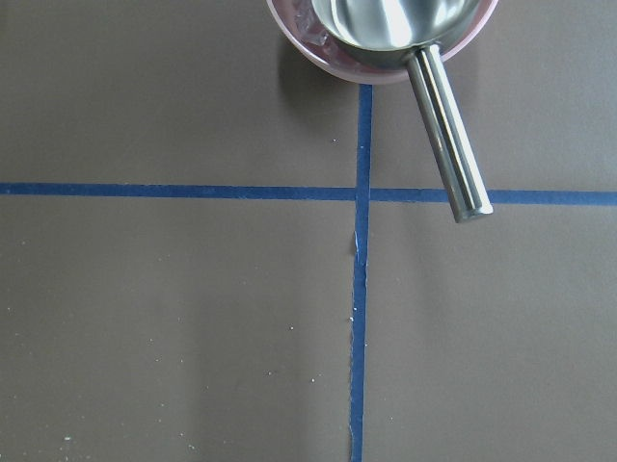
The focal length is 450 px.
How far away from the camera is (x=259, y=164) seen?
1.136 feet

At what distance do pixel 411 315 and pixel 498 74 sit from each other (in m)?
0.191

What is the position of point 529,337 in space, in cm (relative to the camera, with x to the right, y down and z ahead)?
(16.2, 8.0, 32.9)

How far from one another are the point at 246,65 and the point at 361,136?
105mm

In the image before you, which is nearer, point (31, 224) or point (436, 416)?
point (436, 416)

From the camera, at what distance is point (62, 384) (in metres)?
0.360

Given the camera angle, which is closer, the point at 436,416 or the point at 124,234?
the point at 436,416

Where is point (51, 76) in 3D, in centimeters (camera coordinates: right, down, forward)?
(-21.0, -12.5, 36.1)

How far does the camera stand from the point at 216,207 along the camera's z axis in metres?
0.349

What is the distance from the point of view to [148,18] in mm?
354

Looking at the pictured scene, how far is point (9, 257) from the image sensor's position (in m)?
0.364

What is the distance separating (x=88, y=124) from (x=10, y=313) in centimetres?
16.8

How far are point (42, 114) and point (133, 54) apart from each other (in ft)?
0.293

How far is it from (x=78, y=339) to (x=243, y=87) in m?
0.241

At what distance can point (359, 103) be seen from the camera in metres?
0.340

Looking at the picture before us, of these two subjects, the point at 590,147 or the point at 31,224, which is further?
the point at 31,224

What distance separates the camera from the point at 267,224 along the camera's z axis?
346 millimetres

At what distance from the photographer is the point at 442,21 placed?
250 mm

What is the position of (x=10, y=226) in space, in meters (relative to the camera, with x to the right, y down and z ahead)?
(-0.245, -0.002, 0.364)

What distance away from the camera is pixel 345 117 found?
34.1 cm

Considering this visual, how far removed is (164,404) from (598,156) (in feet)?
1.244
